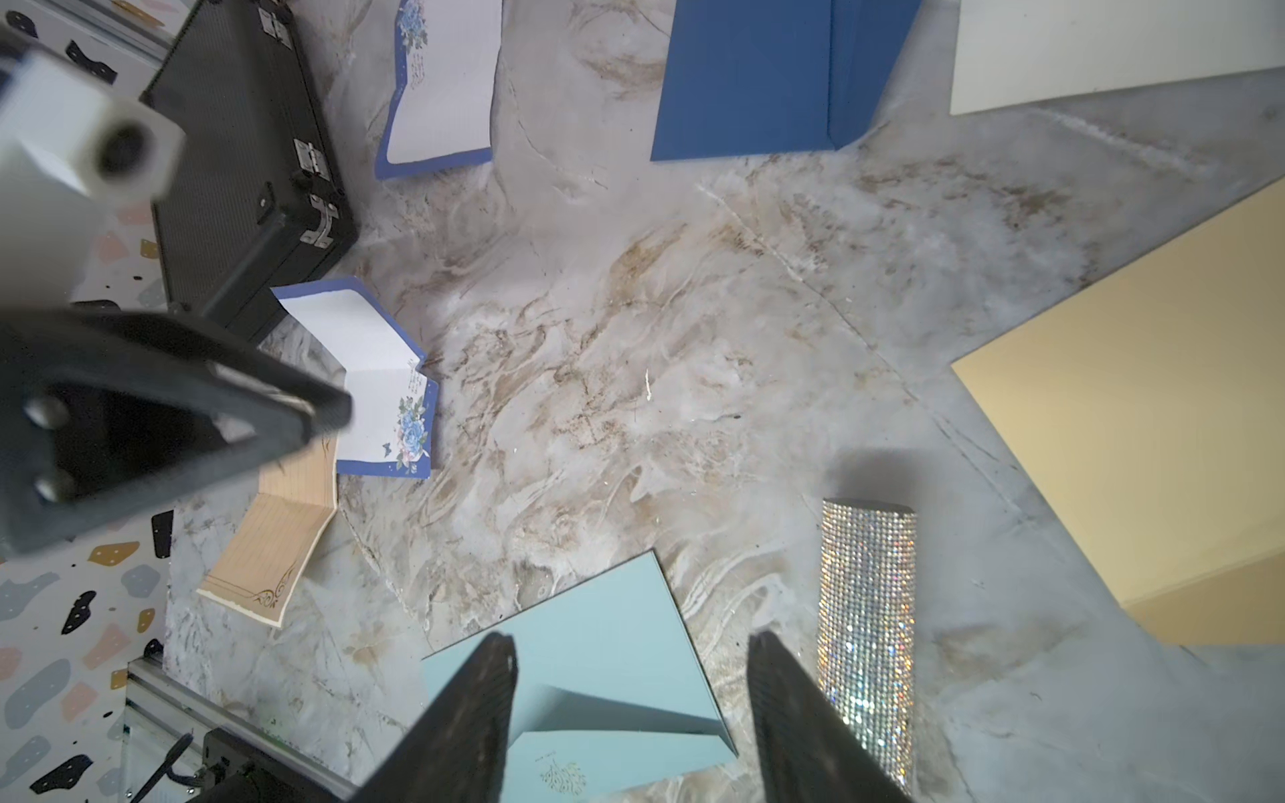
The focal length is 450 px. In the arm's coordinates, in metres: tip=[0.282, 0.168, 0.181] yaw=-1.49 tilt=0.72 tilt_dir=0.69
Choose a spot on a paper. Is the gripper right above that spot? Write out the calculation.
Paper: pixel (385, 444)
Spot straight below the gripper: (774, 534)
Gap right in the image: about -0.302 m
Gap up in the image: about 0.045 m
Image right, in the arm's axes = (cos(yaw), sin(yaw)) = (cos(-1.49), sin(-1.49)) = (0.081, -0.997)
Image up, in the arm's axes = (-sin(yaw), cos(yaw)) = (0.997, 0.081)
Move = gap right * image right + gap up * image up = -0.302 * (0.081, -0.997) + 0.045 * (0.997, 0.081) = (0.020, 0.305) m
Target = tip + move = (0.282, 0.168) + (0.020, 0.305) = (0.302, 0.473) m
Length of the move = sqrt(0.020^2 + 0.305^2) = 0.306 m
Lined up (within 0.02 m)? 0.306 >= 0.02, so no
